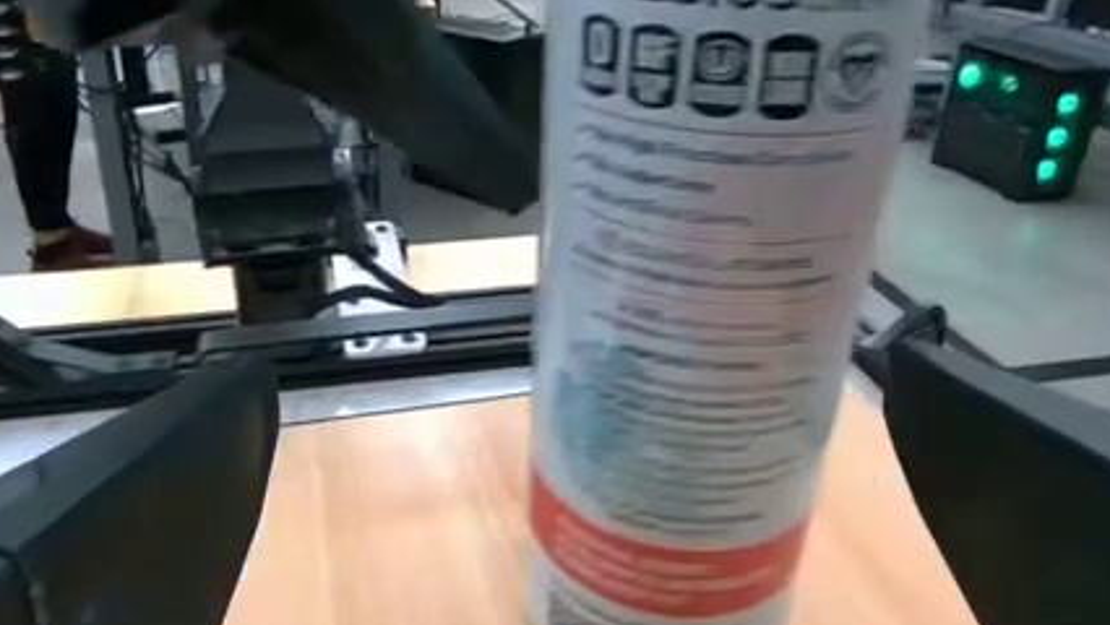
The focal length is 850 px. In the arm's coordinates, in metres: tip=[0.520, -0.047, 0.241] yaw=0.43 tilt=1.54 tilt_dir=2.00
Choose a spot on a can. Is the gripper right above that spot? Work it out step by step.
Can: at (723, 285)
Spot straight below the gripper: below the image
Error right in the image ≈ 0.023 m
Error up in the image ≈ 0.022 m
Image right, in the arm's axes = (cos(yaw), sin(yaw)) = (cos(0.43), sin(0.43)) = (0.909, 0.417)
Image up, in the arm's axes = (-sin(yaw), cos(yaw)) = (-0.417, 0.909)
Move = error right × image right + error up × image up = 0.023 × (0.909, 0.417) + 0.022 × (-0.417, 0.909) = (0.012, 0.030) m
New position = tip + move = (0.520, -0.047) + (0.012, 0.030) = (0.532, -0.017) m
Distance to move = √(0.012² + 0.030²) = 0.032 m
Lined up (within 0.02 m)? 0.032 ≥ 0.02, so no
